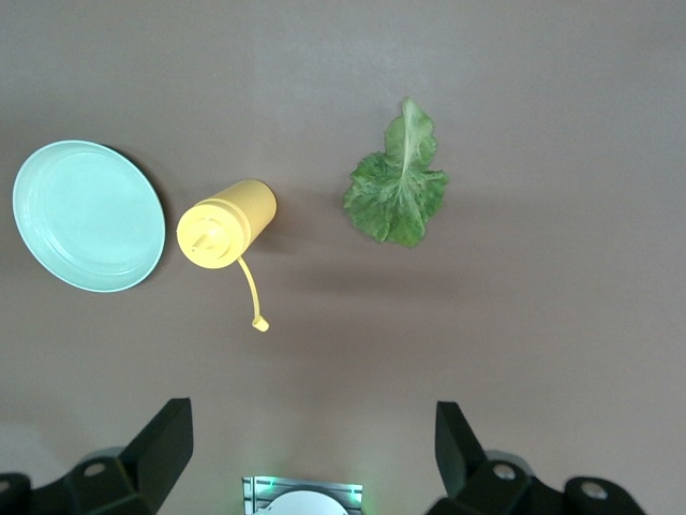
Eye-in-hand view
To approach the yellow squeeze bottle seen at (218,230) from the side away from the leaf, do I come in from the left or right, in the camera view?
left
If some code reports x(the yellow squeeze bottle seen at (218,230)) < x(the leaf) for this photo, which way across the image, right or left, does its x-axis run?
right
